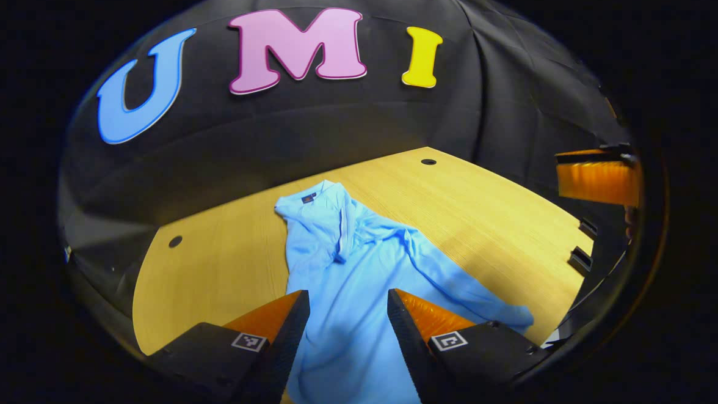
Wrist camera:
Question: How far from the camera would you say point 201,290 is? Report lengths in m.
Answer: 0.233 meters

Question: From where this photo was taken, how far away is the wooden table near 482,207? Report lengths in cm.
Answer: 39.5 centimeters

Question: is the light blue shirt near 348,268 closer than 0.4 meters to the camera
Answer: yep

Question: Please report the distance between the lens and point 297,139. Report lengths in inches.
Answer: 19.5 inches

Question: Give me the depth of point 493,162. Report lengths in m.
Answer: 0.761 meters

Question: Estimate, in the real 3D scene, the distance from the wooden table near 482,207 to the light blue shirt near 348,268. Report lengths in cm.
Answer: 34.3 centimeters

